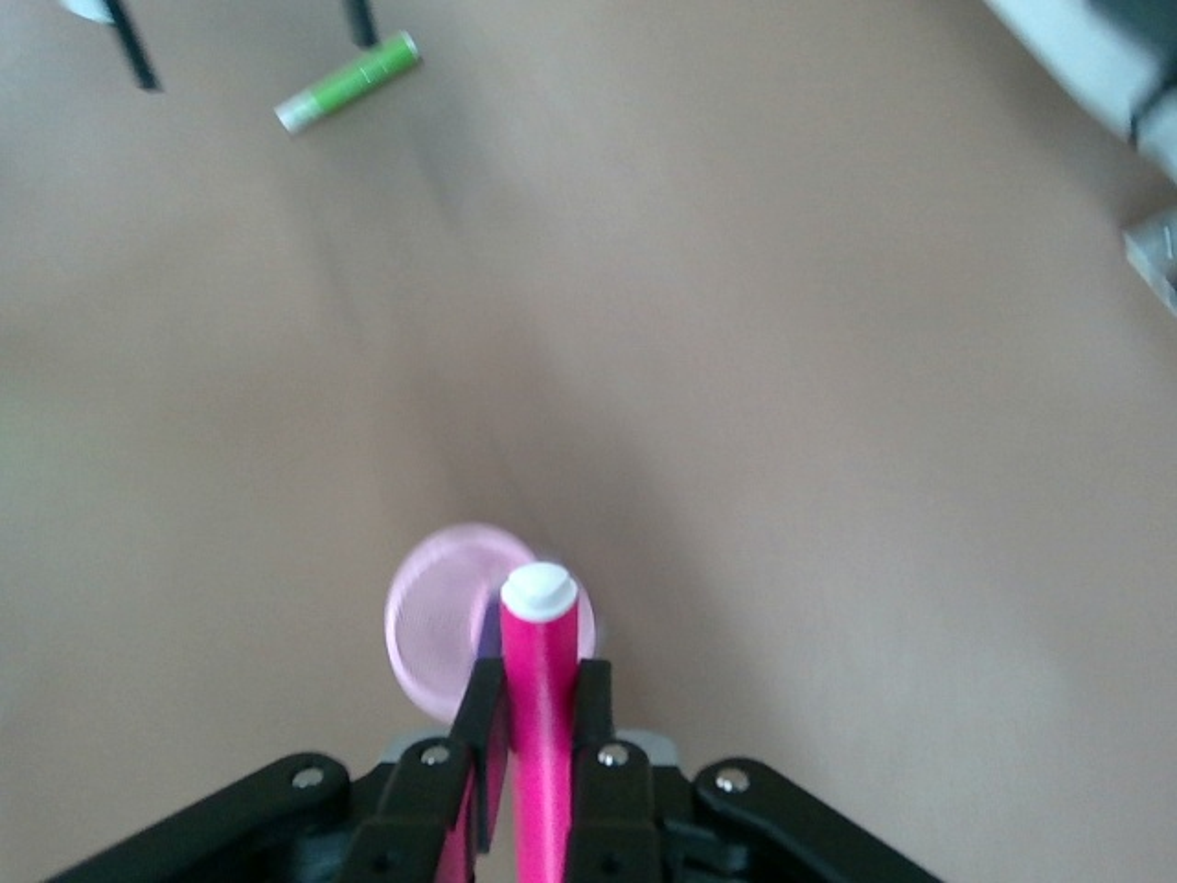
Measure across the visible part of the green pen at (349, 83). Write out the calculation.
Real size ≈ 13.3 cm
Edge pixels: (282, 124), (414, 44)
Apparent size = √((414 − 282)² + (124 − 44)²) = 154 px
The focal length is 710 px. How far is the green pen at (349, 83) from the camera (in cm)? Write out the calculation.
Depth = focal length × real size ÷ apparent size = 710 × 13.3 ÷ 154 = 61.3 cm
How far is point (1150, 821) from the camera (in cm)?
34.3
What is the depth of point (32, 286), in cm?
63.0
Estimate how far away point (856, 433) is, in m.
0.427
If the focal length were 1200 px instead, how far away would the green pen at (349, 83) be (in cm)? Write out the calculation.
Depth = focal length × real size ÷ apparent size = 1200 × 13.3 ÷ 154 = 103.6 cm
